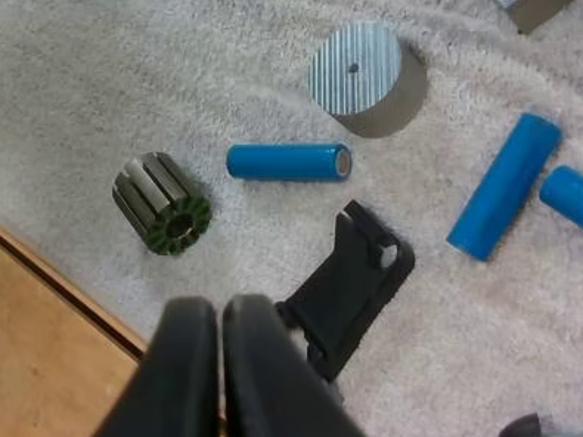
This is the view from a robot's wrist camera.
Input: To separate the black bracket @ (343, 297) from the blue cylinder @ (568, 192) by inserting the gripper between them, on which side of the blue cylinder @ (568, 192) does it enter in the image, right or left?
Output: left
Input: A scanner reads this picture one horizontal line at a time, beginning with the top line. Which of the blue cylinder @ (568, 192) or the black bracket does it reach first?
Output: the blue cylinder
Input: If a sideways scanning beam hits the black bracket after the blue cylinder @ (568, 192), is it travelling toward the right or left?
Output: left
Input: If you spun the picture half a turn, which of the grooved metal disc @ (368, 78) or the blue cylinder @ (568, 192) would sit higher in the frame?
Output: the blue cylinder
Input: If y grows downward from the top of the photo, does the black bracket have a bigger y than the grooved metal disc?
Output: yes
